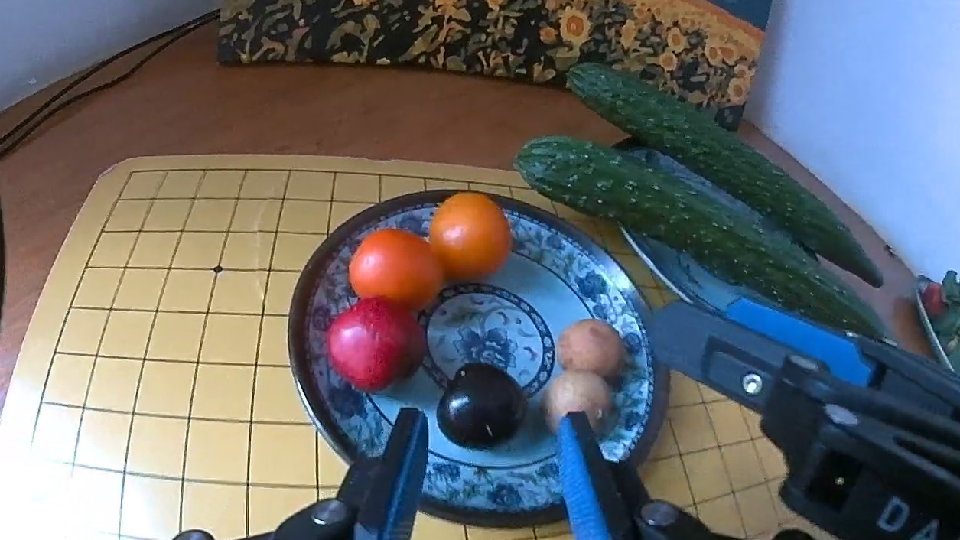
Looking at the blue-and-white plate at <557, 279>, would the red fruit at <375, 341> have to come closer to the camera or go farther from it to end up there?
farther
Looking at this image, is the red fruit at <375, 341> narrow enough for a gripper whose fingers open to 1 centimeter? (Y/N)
N
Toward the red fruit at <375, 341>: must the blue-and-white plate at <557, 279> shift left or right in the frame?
left
